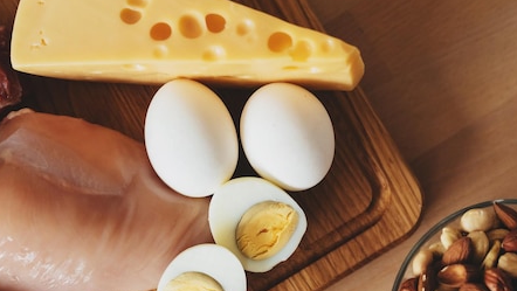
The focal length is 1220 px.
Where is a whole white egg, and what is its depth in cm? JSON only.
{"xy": [191, 138], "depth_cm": 58.2}
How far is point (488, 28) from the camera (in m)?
0.643
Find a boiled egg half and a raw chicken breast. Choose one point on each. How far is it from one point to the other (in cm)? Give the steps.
Boiled egg half: pixel (256, 222), depth: about 59.8 cm
Raw chicken breast: pixel (47, 213), depth: about 60.3 cm
Offset in the image plane: about 10.4 cm
Depth offset = 60.3 - 59.8 = 0.5 cm
Distance = sqrt(offset in the image plane^2 + depth offset^2) = sqrt(10.4^2 + 0.5^2) = 10.4 cm
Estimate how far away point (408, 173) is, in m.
0.625
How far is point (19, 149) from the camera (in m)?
0.609
